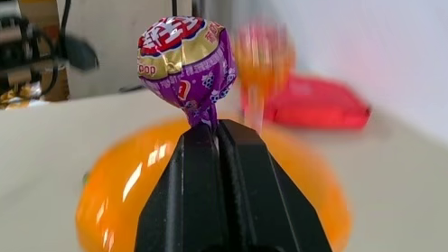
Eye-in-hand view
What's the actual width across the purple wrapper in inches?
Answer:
1.2 in wide.
